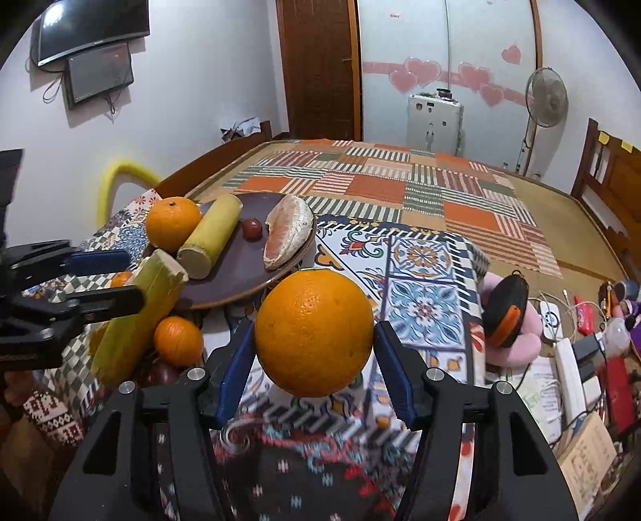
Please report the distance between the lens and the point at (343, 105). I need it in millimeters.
2153 mm

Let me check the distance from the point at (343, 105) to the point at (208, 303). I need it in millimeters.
2631 mm

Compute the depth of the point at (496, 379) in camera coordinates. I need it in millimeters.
265 mm

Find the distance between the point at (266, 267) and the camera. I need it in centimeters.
20.3 cm

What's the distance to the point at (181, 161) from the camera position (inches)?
55.0 in

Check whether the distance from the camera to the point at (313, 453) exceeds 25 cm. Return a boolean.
false

